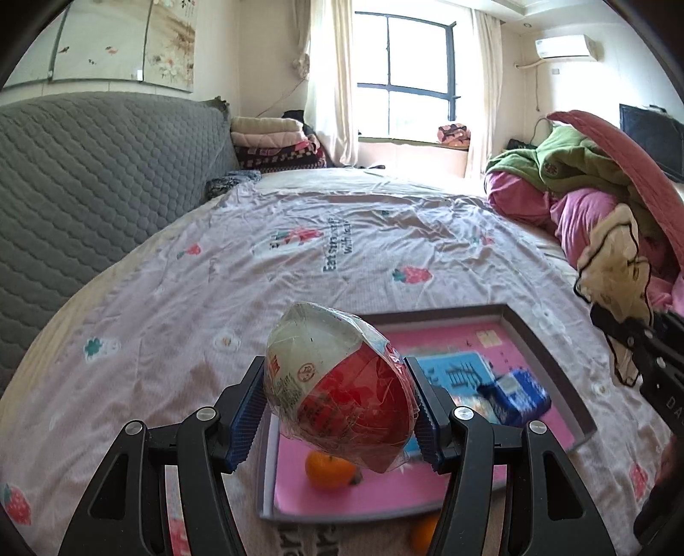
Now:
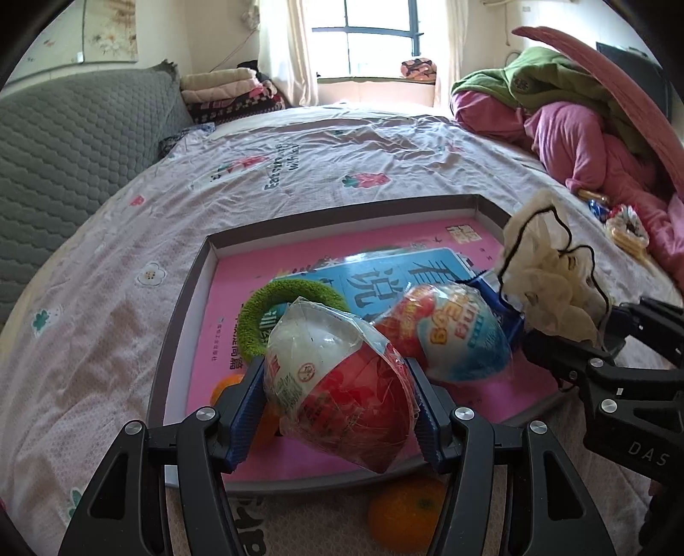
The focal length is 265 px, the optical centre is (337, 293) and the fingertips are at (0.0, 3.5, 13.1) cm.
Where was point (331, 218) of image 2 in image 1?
[388, 318]
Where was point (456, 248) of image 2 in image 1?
[482, 351]
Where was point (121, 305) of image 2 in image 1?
[200, 365]
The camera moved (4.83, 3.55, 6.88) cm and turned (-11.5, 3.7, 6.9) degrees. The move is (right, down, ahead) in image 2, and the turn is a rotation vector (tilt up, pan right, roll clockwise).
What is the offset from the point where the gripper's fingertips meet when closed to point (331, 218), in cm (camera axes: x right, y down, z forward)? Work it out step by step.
Same point in image 1: (388, 318)
Lens distortion: too large to triangulate
Depth by eye ≈ 25.6 cm
Right of the camera ≈ -0.6 cm
Down from the camera ≈ -7.4 cm
Offset = (right, down, depth) − fingertips = (-0.6, -7.4, 25.6) − (0.0, 3.5, 13.1) = (-0.6, -10.9, 12.5) cm
Between the fingers? no
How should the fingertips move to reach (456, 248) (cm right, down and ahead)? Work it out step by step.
Same point in image 1: (482, 351)
Lens distortion: too large to triangulate
Depth by eye ≈ 23.3 cm
Right of the camera ≈ 11.4 cm
Down from the camera ≈ -4.3 cm
Offset = (right, down, depth) − fingertips = (11.4, -4.3, 23.3) − (0.0, 3.5, 13.1) = (11.4, -7.8, 10.2) cm
Between the fingers? no
